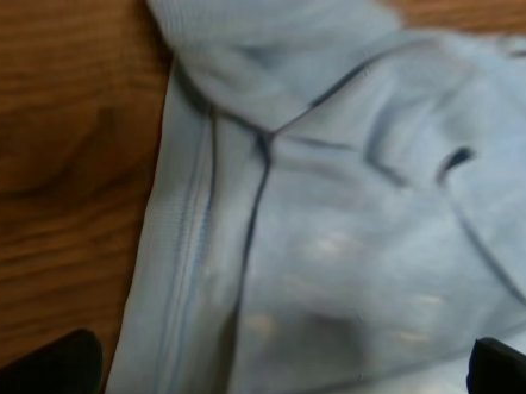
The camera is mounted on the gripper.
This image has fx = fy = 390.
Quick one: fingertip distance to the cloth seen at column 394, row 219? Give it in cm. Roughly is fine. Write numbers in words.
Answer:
seven centimetres
